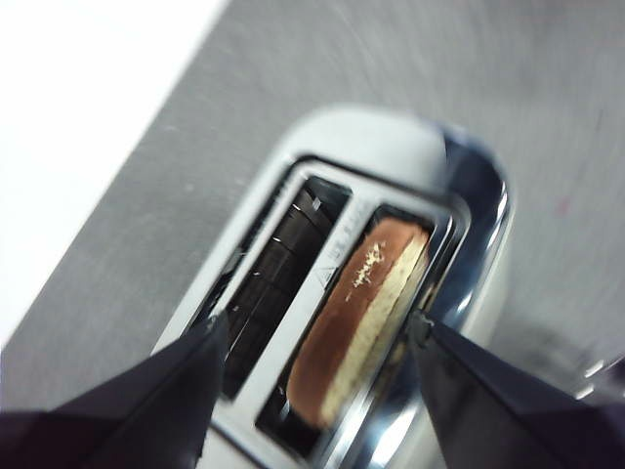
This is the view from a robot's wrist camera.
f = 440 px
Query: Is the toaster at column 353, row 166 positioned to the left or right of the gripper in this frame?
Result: right
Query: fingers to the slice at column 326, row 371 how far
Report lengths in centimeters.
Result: 5.7 cm
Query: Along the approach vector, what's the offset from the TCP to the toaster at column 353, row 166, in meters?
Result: 0.154 m
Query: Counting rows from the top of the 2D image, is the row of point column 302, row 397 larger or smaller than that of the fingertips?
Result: larger
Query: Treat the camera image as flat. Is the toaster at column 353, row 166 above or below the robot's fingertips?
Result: above
